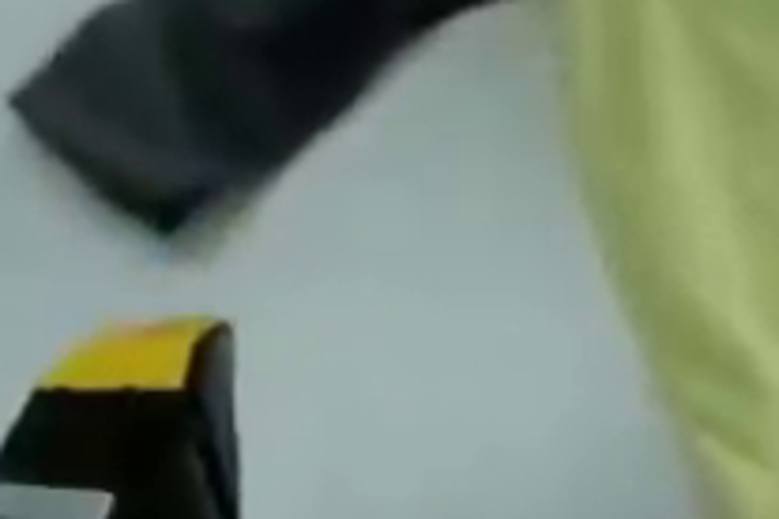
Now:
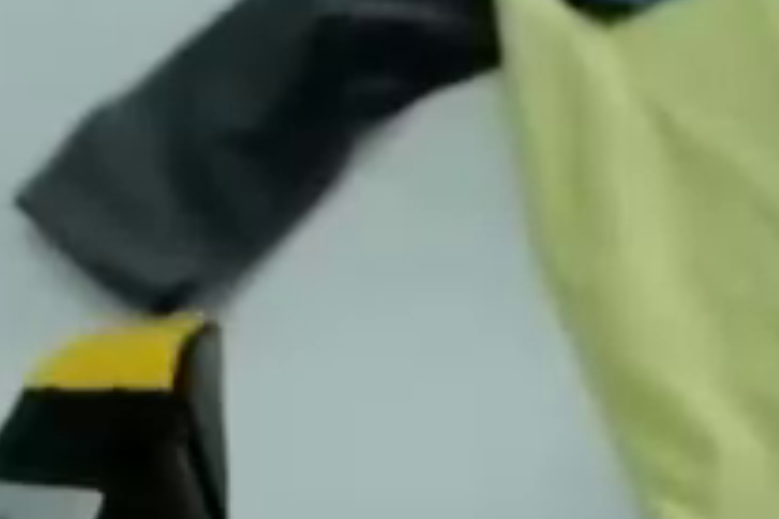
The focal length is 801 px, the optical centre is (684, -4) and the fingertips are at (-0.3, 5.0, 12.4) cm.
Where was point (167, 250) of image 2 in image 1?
[176, 153]
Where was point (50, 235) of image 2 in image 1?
[48, 137]
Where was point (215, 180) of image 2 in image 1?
[230, 84]
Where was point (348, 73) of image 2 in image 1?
out of view
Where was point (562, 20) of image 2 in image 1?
out of view
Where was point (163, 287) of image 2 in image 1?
[171, 195]
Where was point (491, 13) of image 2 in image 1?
out of view
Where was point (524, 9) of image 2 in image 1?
out of view
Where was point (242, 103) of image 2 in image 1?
[263, 7]
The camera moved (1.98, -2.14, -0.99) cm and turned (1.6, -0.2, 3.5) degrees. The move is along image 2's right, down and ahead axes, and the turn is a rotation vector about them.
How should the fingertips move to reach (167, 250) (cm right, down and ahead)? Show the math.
Match in image 1: (176, 153)
Lens distortion: too large to triangulate
Depth ≈ 22.1 cm
Right of the camera ≈ -17.6 cm
Down from the camera ≈ 8.7 cm
Offset = (right, down, depth) - fingertips = (-17.6, 8.7, 22.1) - (-0.3, 5.0, 12.4) = (-17.3, 3.7, 9.7) cm
Between the fingers? no
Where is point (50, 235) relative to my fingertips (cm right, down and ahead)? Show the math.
Match in image 1: (48, 137)
Lens distortion: too large to triangulate
Depth ≈ 21.6 cm
Right of the camera ≈ -23.4 cm
Down from the camera ≈ 8.8 cm
Offset = (right, down, depth) - fingertips = (-23.4, 8.8, 21.6) - (-0.3, 5.0, 12.4) = (-23.1, 3.8, 9.2) cm
Between the fingers? no
